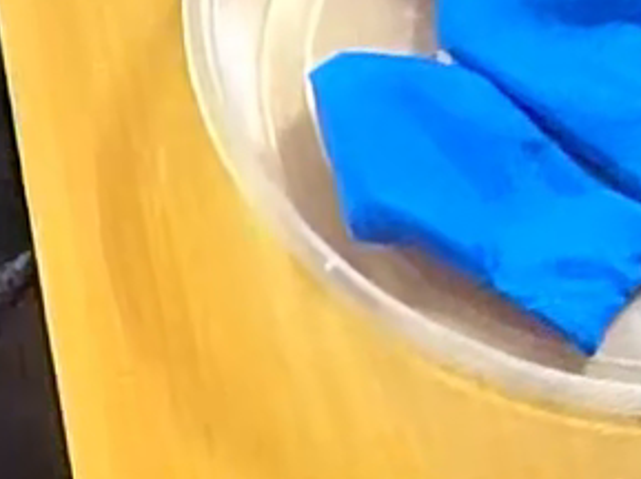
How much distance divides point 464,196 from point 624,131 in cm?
4.7

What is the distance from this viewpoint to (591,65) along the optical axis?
0.35 meters

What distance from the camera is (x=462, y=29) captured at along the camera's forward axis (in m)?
0.36

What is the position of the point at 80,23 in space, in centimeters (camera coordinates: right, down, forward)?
(-6.8, -6.1, 38.9)

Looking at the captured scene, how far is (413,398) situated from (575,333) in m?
0.04

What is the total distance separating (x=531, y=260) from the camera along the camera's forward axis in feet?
1.07

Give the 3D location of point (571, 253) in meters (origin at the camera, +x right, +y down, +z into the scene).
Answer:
(0.061, 0.004, 0.326)

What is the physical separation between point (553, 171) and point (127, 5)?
0.431ft

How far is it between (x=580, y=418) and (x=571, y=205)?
55mm

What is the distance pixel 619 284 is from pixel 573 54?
0.222 ft

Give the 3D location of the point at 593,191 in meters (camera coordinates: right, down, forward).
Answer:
(0.068, -0.012, 0.334)

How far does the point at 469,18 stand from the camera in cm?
36.2

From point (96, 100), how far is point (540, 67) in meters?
0.12

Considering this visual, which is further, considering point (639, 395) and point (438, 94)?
point (438, 94)

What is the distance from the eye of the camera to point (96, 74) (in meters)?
0.38

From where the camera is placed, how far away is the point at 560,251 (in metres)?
0.33

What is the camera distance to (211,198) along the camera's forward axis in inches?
14.10

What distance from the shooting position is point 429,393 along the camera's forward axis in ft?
1.05

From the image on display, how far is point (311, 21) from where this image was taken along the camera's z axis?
374 millimetres
